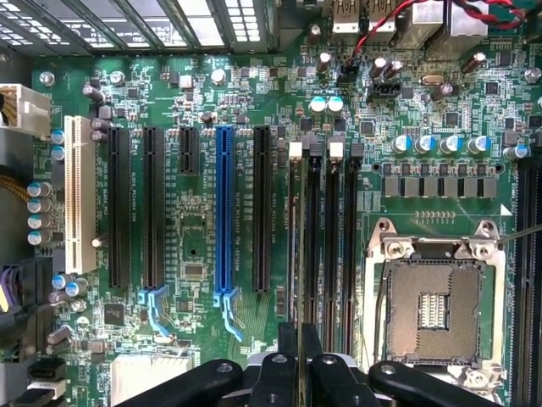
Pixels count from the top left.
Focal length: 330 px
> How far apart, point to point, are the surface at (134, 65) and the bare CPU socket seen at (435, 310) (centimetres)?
22.1 cm.
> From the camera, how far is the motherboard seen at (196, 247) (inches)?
7.6 in.
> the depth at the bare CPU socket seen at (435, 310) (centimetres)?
18.5 cm.
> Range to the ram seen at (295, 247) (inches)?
7.4 in.
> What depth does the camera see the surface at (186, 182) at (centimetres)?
19.2 cm.
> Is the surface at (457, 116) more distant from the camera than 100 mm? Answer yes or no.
Yes.
